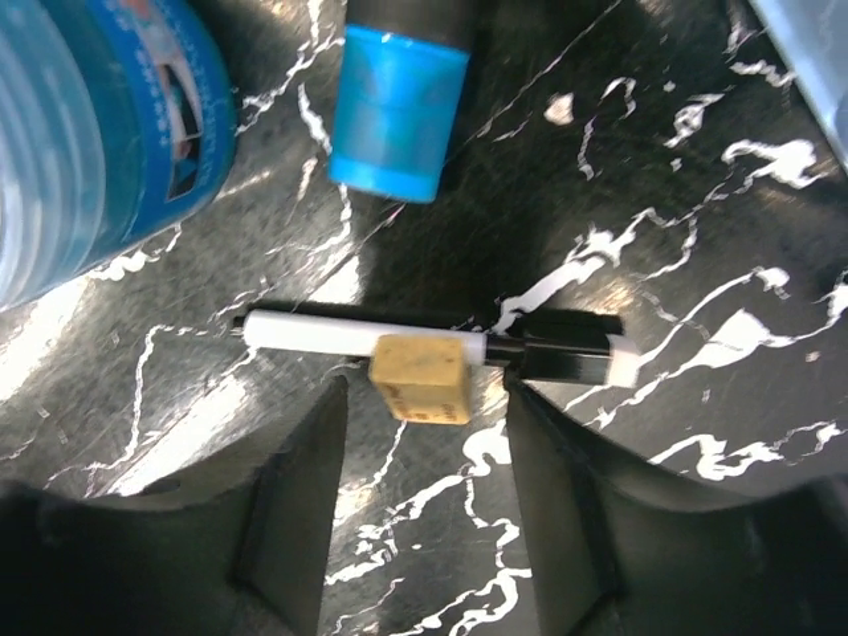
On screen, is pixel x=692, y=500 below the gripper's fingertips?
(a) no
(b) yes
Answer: b
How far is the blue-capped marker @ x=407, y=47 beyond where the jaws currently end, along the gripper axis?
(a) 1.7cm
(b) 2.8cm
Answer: b
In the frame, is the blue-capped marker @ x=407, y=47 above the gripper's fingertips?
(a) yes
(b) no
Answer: a
